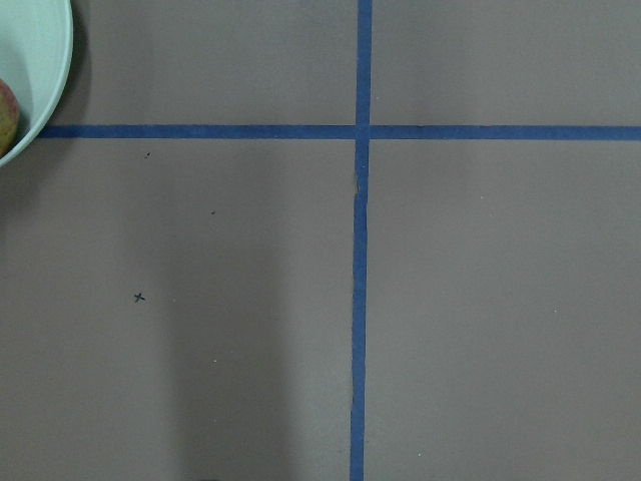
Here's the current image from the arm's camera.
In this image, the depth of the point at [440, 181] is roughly 34.1 cm.
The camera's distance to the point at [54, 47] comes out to 32.6 cm.
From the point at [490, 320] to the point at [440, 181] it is 10.9 cm.
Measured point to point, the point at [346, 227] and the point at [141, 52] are 20.0 cm apart.
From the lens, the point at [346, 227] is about 34.5 cm away.
